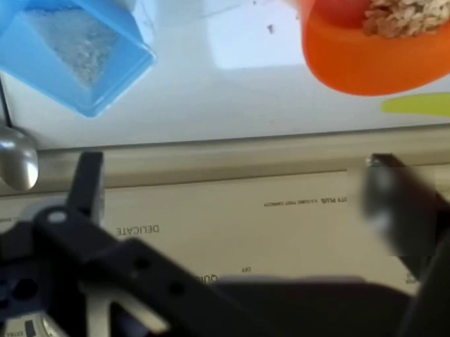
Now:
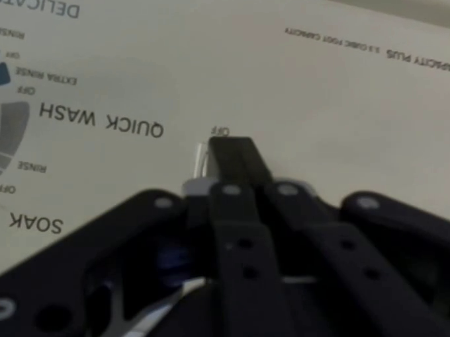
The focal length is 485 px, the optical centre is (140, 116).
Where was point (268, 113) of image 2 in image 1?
[268, 252]
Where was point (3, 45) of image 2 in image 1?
hidden
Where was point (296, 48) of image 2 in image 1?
[272, 213]
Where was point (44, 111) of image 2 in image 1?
hidden
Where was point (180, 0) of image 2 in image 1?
[206, 206]
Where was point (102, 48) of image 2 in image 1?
[175, 243]
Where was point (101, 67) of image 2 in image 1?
[177, 253]
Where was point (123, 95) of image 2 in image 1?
[192, 264]
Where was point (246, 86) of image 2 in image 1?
[252, 241]
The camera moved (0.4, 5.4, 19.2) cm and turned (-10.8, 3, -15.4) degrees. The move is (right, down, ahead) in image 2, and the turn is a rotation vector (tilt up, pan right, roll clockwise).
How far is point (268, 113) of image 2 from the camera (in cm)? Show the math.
Same point in image 1: (268, 252)
Lens distortion: small
With the camera's turn undone = (268, 252) rotated by (10.8, -3, 15.4) degrees = (210, 181)
Shift in y = 181 - 113 = 68 px
Pixels from centre = 181 - 116 = 65 px
Depth = (focal length × move down - pixels from centre × move ahead) / shift = (485 × 5.4 - 65 × 19.2) / 68 = (2619 - 1248) / 68 = 1371 / 68 = 20.2 cm
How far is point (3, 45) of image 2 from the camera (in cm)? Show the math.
Same point in image 1: hidden, so can't triangulate
Estimated depth ≈ 18.1 cm
